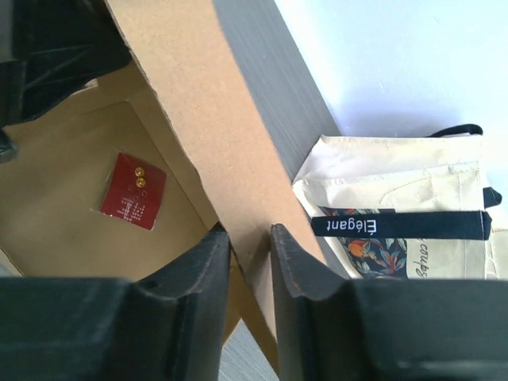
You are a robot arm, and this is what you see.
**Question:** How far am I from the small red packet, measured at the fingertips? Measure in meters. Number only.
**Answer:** 0.211

